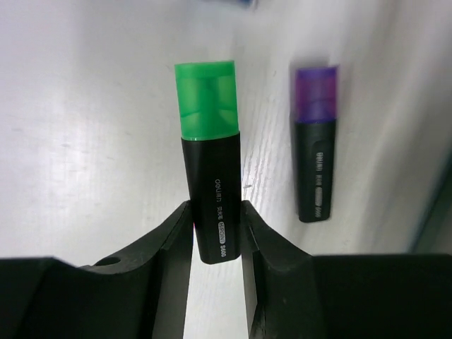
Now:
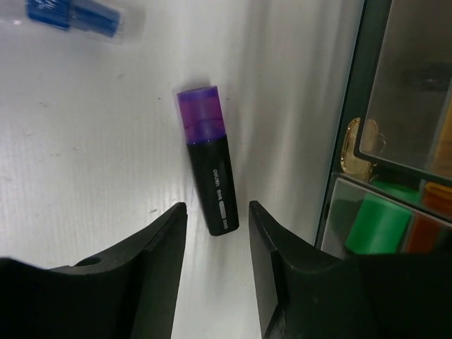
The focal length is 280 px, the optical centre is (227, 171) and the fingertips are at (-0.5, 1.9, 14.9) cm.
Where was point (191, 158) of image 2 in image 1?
[296, 137]
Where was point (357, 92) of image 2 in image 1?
out of view
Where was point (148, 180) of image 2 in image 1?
[250, 154]
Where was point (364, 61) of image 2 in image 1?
out of view
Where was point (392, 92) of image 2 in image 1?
out of view
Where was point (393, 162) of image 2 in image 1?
out of view
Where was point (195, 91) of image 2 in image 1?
[314, 69]
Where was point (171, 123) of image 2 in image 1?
[281, 100]
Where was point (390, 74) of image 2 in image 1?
out of view
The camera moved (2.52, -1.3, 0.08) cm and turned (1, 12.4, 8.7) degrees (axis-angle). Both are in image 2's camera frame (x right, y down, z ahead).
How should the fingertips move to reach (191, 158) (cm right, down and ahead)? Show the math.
In image 1: (296, 137)
Lens distortion: small
Without the rotation = (296, 137) rotated by (-1, -12.4, -8.7) degrees = (229, 138)
Shift in x = 229 - 191 = 38 px
Pixels from centre = 229 - 227 = 2 px
Depth = (focal length * move right - pixels from centre * move ahead) / shift = (280 * 2.52 - 2 * 0.08) / 38 = (705.6 - 0.16) / 38 = 705.44 / 38 = 18.6 cm
Right of the camera = (x - centre x) * depth / focal length = (191 - 227) * 18.6 / 280 = -2.4 cm
Down from the camera = (y - centre y) * depth / focal length = (158 - 171) * 18.6 / 280 = -0.9 cm
Offset = (right, down, depth) - fingertips = (-2.4, -0.9, 18.6) - (-0.5, 1.9, 14.9) = (-1.9, -2.8, 3.7) cm
Is that point where the fingertips would close? no
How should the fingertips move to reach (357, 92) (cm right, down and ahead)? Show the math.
In image 1: out of view, so can't triangulate
Depth by eye ~ 20.4 cm
Right of the camera = (x - centre x) * depth / focal length = (357 - 227) * 20.4 / 280 = 9.5 cm
Down from the camera = (y - centre y) * depth / focal length = (92 - 171) * 20.4 / 280 = -5.8 cm
Offset = (right, down, depth) - fingertips = (9.5, -5.8, 20.4) - (-0.5, 1.9, 14.9) = (10.0, -7.7, 5.5) cm
Is that point where the fingertips would close? no
